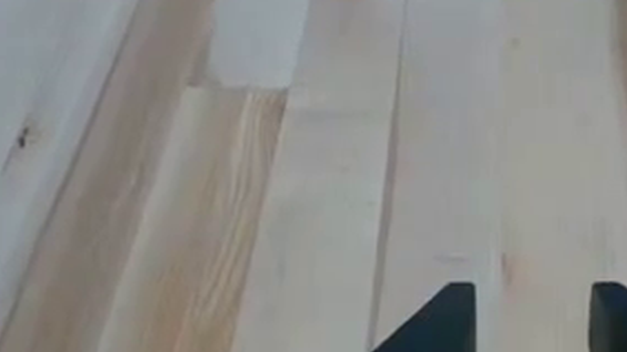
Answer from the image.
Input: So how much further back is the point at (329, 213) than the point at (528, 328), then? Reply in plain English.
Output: Looks like 43 millimetres.
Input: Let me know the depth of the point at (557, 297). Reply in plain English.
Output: The point at (557, 297) sits about 229 millimetres away.
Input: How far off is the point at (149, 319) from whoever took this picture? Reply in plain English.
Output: Close to 255 millimetres.
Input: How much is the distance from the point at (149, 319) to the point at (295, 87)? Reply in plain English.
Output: About 111 millimetres.
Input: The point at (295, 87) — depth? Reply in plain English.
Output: Looks like 309 millimetres.
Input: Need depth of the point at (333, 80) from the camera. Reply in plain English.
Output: About 307 millimetres from the camera.
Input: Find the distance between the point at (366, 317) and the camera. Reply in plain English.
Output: Roughly 239 millimetres from the viewpoint.
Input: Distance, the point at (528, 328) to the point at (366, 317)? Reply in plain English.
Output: 54 millimetres
